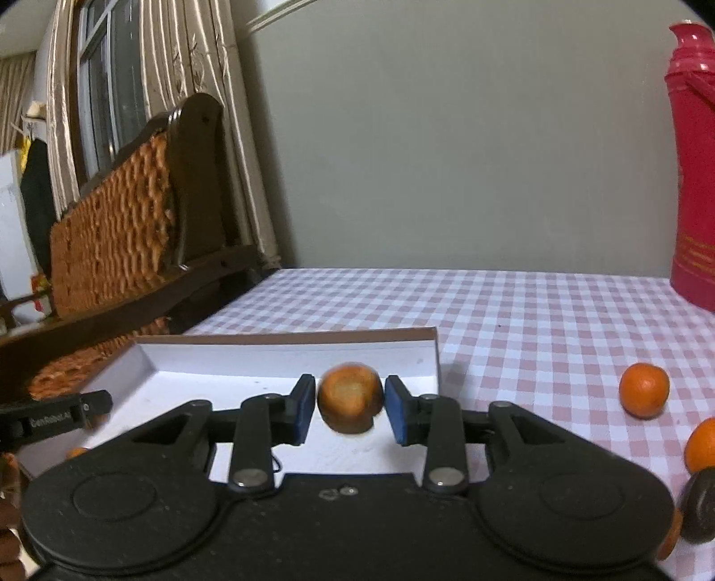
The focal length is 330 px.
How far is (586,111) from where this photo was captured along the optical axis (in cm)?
31.8

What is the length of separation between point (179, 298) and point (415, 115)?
0.47m

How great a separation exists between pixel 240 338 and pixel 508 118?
17.83 inches

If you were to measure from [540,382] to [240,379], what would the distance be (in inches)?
10.38

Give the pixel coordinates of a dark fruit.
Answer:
[700, 509]

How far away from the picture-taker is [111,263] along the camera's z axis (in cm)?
69.0

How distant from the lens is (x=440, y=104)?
16.80 inches

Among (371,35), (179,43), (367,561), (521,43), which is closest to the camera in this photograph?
(367,561)

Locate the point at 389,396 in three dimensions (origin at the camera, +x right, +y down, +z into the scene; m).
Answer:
(0.015, 0.035, 0.123)

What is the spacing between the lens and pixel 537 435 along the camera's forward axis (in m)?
0.07

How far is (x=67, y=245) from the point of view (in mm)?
1041

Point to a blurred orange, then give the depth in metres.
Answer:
(351,397), 0.125 metres

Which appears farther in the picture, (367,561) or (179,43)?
(179,43)

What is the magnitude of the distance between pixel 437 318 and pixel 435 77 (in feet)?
1.20

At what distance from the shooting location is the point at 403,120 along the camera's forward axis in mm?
466

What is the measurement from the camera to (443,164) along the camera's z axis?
0.47 metres

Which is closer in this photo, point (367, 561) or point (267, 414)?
point (367, 561)

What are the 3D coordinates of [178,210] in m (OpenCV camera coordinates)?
(-0.314, -0.170, 0.540)

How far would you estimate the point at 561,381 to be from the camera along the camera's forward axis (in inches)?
8.59

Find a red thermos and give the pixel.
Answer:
(691,179)
